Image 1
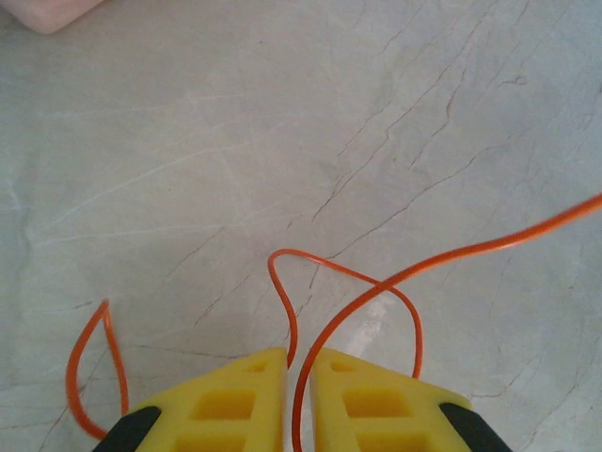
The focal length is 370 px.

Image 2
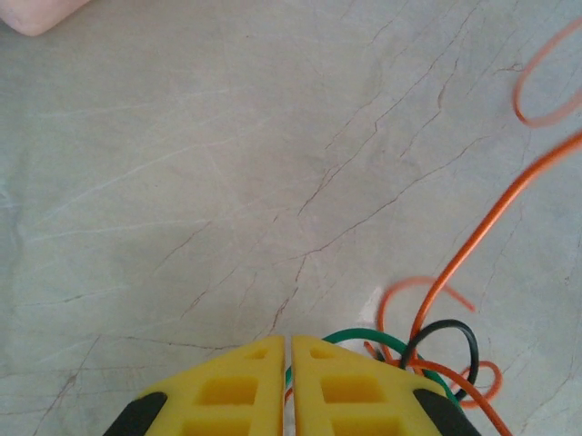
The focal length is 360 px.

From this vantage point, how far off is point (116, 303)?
0.110 m, roughly.

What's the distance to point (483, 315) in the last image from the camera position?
The camera is 0.152 m from point (483, 315) in the last image.

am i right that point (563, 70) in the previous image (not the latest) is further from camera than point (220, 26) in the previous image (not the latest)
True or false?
True.

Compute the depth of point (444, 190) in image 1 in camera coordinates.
It's 0.158 m away.

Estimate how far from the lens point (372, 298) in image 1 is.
About 0.139 m.

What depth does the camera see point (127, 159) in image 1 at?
The camera is 0.115 m from point (127, 159) in image 1.

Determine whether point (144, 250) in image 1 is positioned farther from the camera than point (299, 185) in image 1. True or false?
False.

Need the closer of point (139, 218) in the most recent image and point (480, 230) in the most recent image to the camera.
Closer: point (139, 218) in the most recent image

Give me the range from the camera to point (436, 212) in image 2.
Somewhere near 0.150 m.

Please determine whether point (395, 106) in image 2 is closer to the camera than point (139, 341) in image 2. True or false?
False.

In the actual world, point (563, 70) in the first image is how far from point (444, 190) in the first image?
Straight line: 0.113 m.

